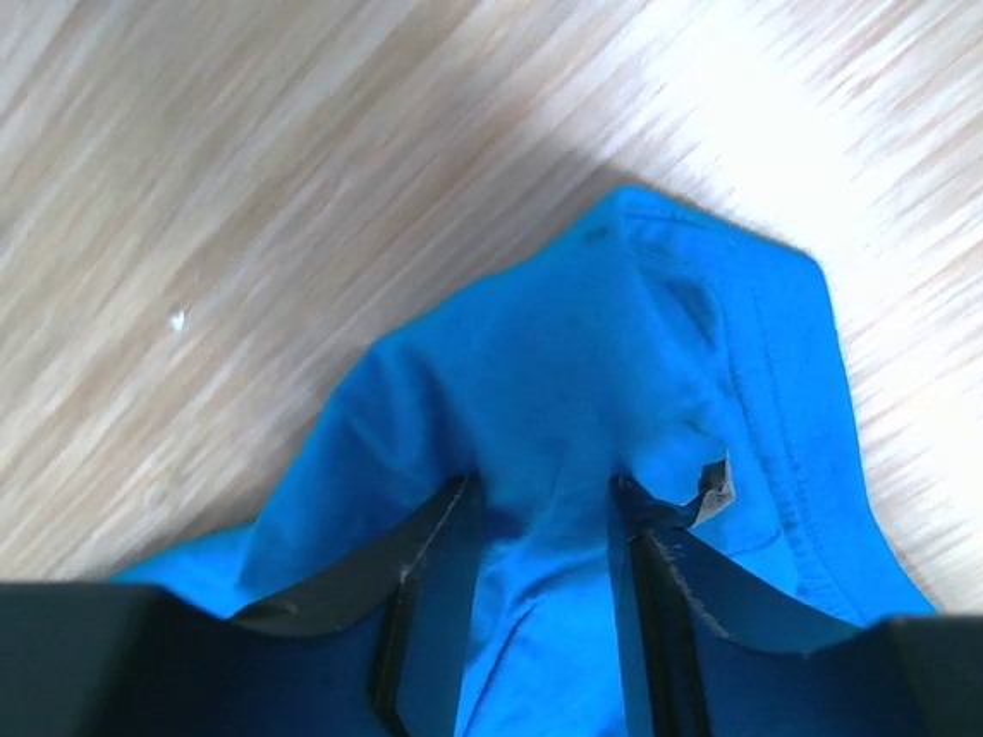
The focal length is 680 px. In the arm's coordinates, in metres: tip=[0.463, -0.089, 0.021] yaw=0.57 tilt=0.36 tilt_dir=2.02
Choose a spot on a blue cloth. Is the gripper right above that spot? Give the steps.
Blue cloth: at (662, 342)
Where the gripper would land: (539, 492)
Gap right in the picture ≈ 0.023 m
Gap up in the picture ≈ 0.038 m
Picture right, in the arm's axes = (cos(yaw), sin(yaw)) = (cos(0.57), sin(0.57)) = (0.842, 0.540)
Picture up, in the arm's axes = (-sin(yaw), cos(yaw)) = (-0.540, 0.842)
Move = gap right · picture right + gap up · picture up = 0.023 · (0.842, 0.540) + 0.038 · (-0.540, 0.842) = (-0.001, 0.044) m
Target = tip + move = (0.463, -0.089) + (-0.001, 0.044) = (0.462, -0.045) m
Length of the move = √((-0.001)² + 0.044²) = 0.044 m
Lined up (within 0.02 m)? 0.044 ≥ 0.02, so no
